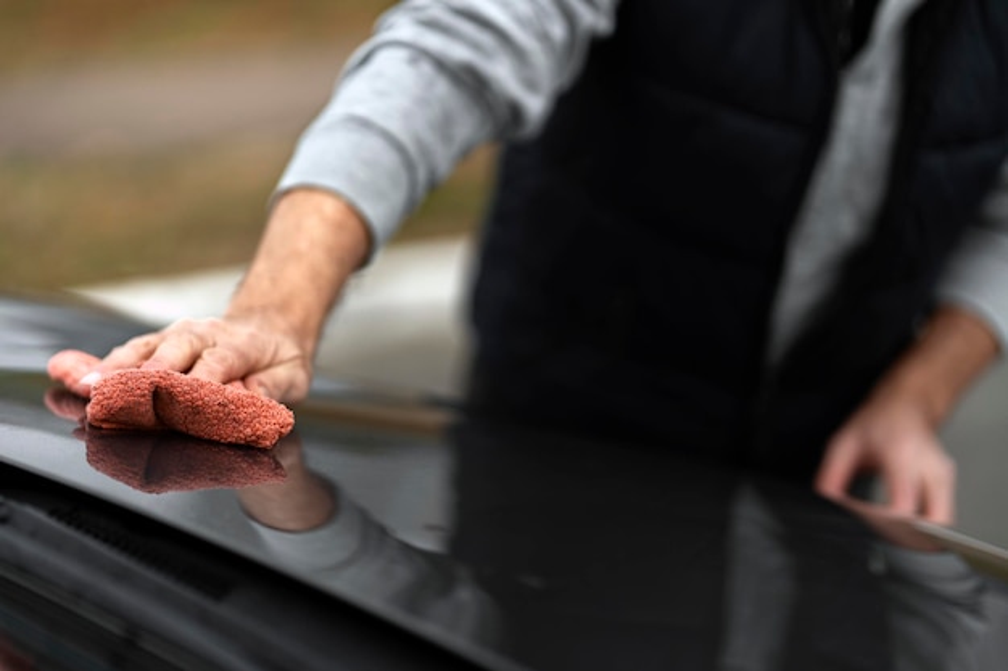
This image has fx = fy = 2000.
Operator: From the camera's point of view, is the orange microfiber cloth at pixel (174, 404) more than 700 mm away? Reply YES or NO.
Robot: YES
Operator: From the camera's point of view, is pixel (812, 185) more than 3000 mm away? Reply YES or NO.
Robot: NO
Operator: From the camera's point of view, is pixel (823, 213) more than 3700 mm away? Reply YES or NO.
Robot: NO
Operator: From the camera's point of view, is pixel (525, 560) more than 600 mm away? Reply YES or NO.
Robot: YES
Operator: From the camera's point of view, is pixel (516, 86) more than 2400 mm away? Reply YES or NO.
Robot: NO
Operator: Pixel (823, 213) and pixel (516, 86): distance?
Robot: around 333 mm
